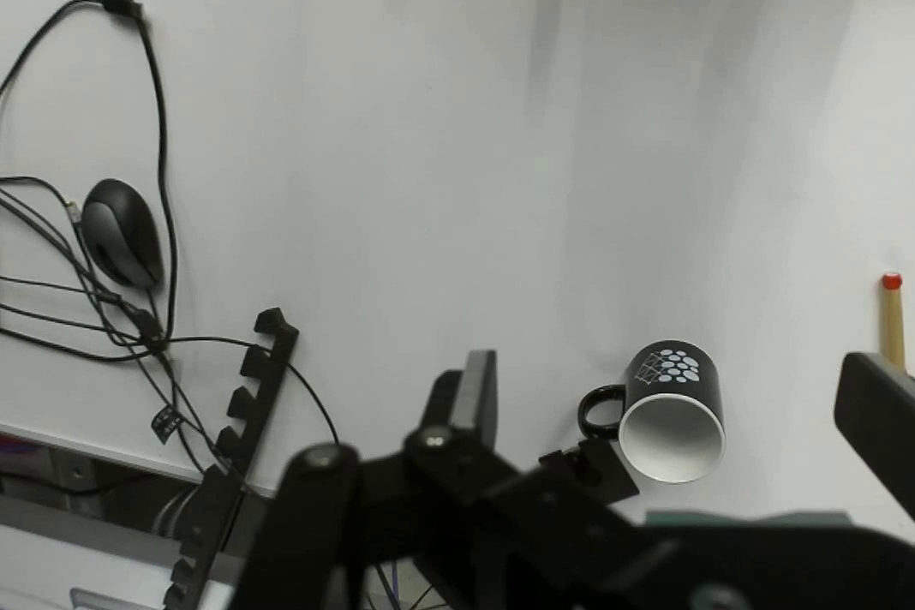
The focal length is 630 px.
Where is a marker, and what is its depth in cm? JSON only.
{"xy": [894, 323], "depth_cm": 52.5}
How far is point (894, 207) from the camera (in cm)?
50.2
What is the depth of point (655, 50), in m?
0.498
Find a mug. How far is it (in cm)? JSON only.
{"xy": [672, 439], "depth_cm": 52.0}
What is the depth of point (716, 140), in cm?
51.2
